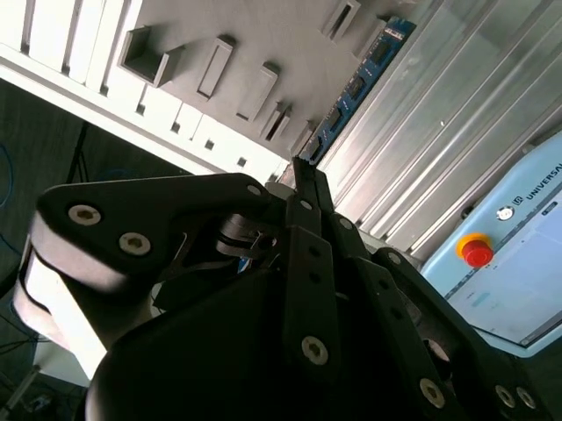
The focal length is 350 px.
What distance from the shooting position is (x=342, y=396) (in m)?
0.069

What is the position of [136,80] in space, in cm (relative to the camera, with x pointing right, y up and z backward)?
(-14.4, 12.8, -34.7)

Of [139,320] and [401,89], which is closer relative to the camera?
[139,320]

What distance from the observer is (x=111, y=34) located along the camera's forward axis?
12.84 inches

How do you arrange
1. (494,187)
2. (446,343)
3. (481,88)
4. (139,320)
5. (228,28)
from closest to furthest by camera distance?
1. (139,320)
2. (446,343)
3. (228,28)
4. (481,88)
5. (494,187)

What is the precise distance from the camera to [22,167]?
53.51 inches

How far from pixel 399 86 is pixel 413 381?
319 millimetres

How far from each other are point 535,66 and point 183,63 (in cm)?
32.8

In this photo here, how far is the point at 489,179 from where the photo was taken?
1.248 ft

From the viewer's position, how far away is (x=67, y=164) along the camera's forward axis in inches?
52.39

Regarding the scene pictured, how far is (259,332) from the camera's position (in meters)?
0.073

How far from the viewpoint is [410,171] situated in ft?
1.250

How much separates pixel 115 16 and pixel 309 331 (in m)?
0.355

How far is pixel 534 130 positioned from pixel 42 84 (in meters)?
0.506

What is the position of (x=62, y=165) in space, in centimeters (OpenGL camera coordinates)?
(-84.0, 16.4, -133.4)

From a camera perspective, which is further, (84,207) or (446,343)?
(446,343)

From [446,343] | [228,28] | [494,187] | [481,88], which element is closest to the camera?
[446,343]

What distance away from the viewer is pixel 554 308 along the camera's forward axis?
1.465 ft

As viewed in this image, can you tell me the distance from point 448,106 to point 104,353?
1.197 ft

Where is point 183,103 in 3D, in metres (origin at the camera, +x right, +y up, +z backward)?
(-0.099, 0.108, -0.359)

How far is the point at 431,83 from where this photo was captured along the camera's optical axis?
0.332 m

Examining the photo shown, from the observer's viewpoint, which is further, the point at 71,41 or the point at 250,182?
the point at 71,41

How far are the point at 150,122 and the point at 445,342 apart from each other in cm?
35.2
